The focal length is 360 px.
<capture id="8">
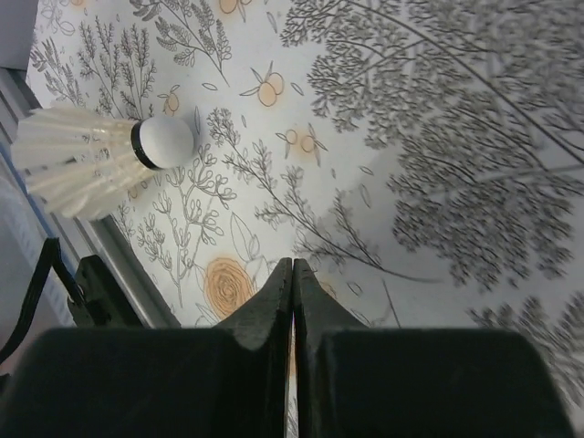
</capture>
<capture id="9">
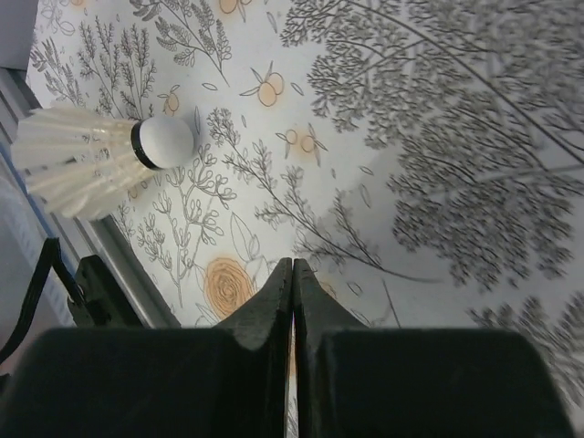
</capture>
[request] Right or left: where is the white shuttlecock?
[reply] Left
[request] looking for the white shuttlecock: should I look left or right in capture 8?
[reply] Left
